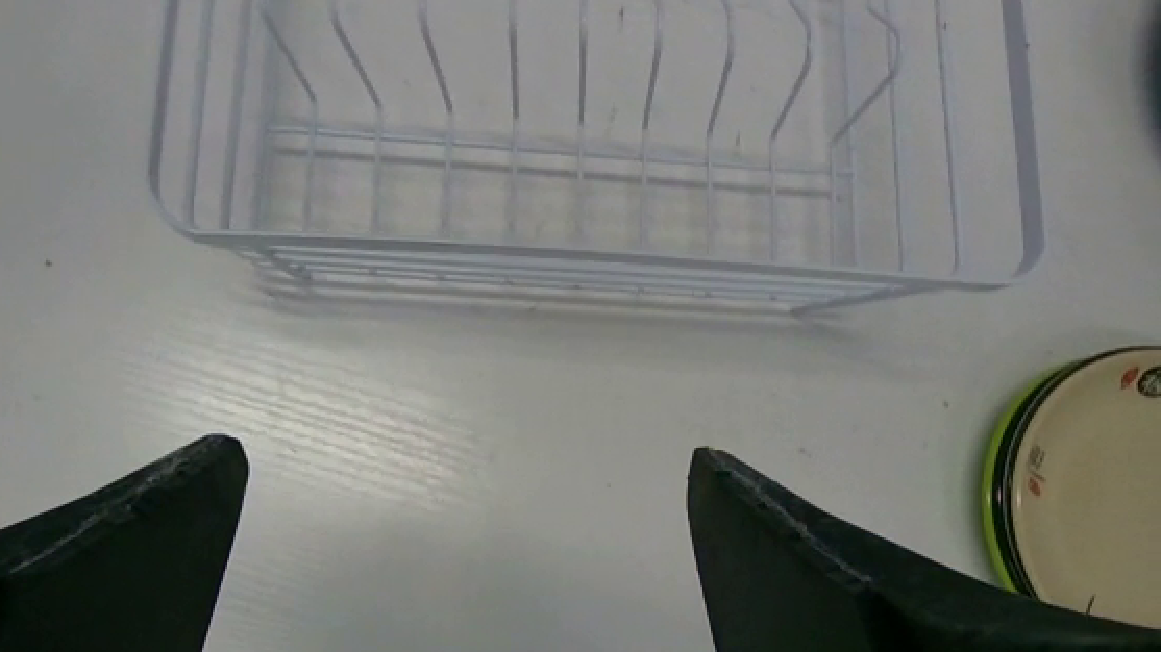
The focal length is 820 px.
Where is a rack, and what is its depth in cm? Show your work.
Pixel: (615, 80)
Edges: (161, 86), (1028, 86)
Size in pixels = 1028 − 161 = 867 px
True size ≈ 44.1 cm
Depth = focal length × true size ÷ size in pixels = 820 × 44.1 ÷ 867 = 41.7 cm
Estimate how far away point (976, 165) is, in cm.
41.8
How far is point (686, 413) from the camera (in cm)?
37.9
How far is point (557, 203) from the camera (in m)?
0.389
